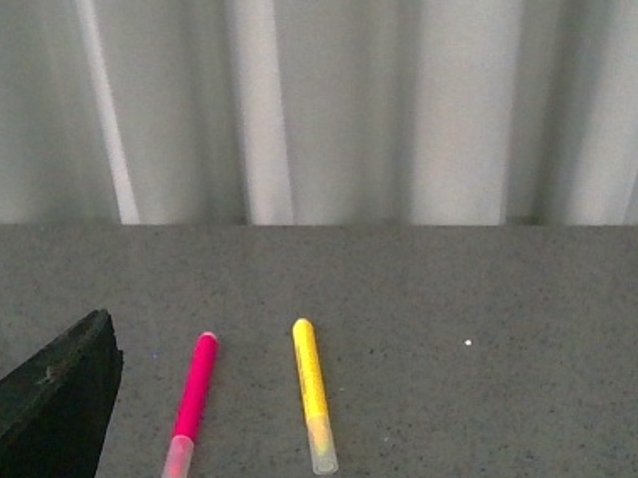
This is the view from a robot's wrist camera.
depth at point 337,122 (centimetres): 61.9
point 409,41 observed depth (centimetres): 58.4
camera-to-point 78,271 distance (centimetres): 60.7
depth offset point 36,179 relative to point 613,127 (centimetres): 9.1
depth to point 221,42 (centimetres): 60.6
